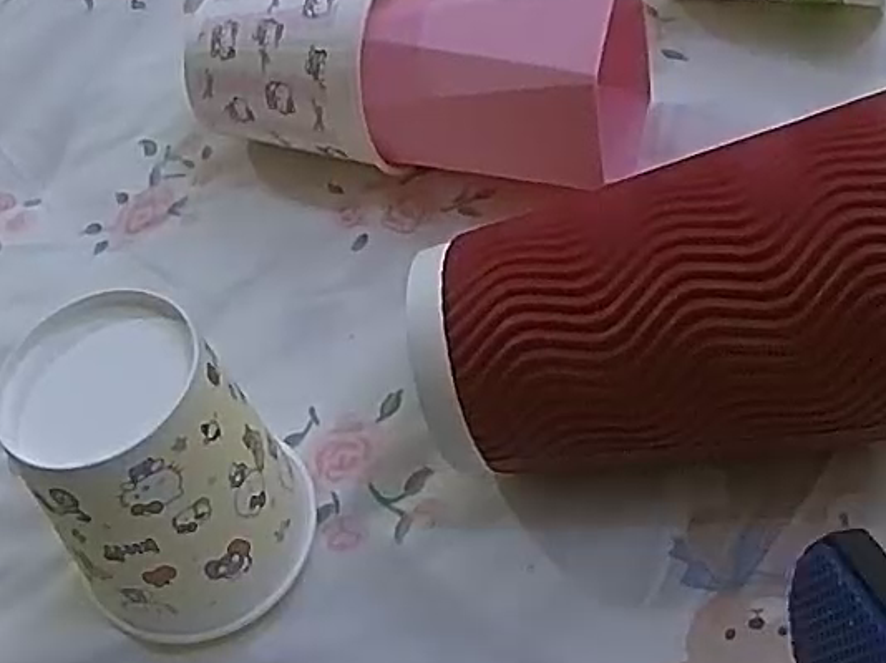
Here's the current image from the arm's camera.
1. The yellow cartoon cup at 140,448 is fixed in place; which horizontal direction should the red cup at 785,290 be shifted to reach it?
left
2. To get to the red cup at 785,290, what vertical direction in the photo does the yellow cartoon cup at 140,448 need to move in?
up
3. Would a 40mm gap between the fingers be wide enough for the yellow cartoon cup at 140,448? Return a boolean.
false
